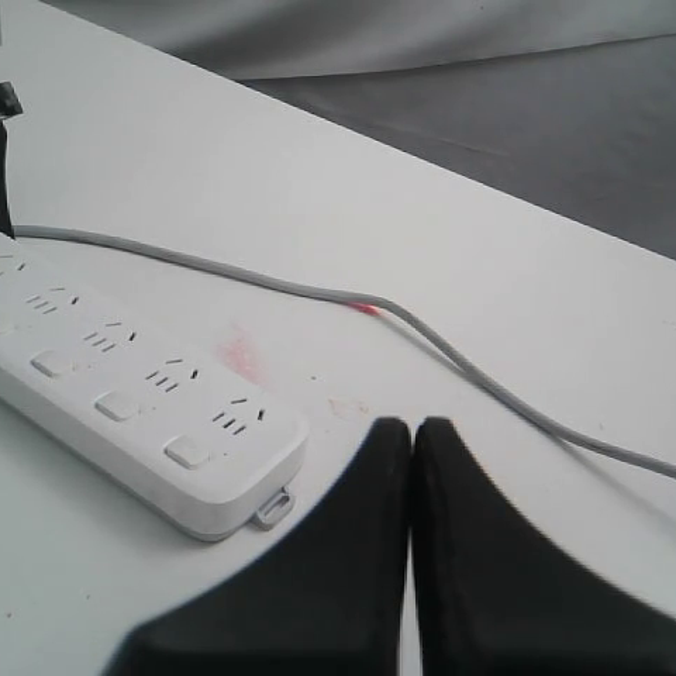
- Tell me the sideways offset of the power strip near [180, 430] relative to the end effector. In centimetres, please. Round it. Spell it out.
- left: ten centimetres
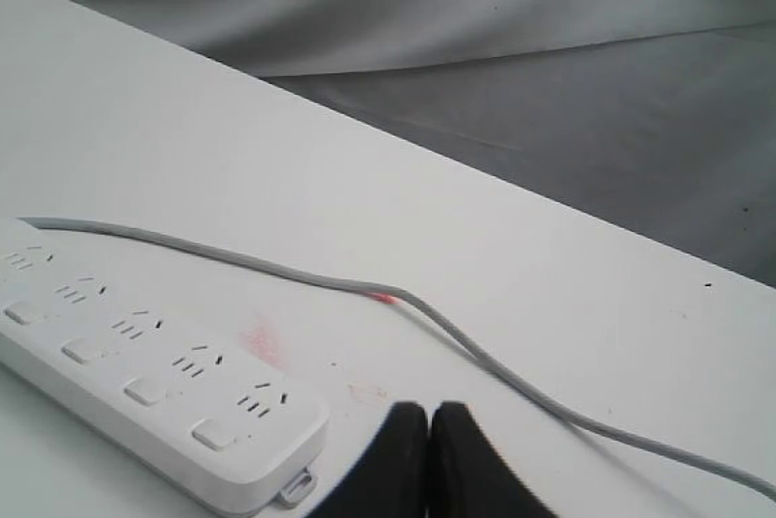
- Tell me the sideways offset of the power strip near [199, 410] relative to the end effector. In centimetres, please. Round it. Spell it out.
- left: ten centimetres
